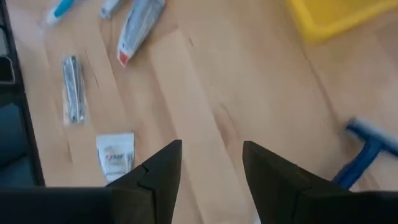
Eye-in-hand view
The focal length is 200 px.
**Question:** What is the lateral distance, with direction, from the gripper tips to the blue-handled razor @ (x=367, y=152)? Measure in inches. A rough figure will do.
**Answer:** Right 4in.

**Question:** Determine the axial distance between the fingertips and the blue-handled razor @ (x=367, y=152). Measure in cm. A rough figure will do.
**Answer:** Roughly 3cm.

